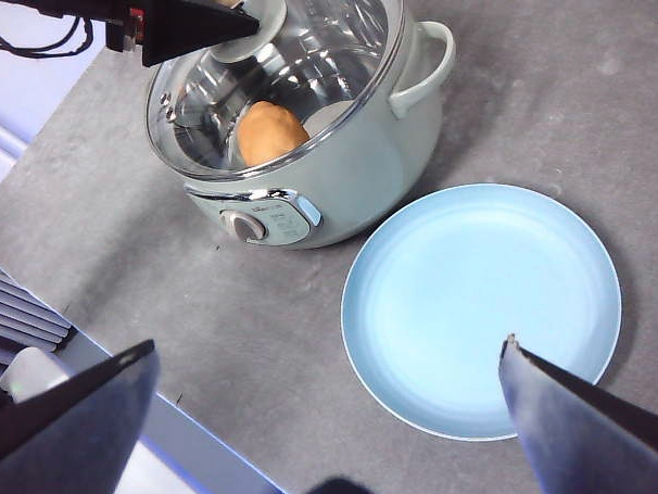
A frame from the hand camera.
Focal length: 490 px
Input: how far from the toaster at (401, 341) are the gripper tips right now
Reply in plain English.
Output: I can't spot any toaster.
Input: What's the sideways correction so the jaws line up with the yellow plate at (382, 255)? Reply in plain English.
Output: I can't spot any yellow plate.
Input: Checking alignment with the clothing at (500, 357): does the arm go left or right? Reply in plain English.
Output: I'd need a view that shows the clothing, and this one doesn't.
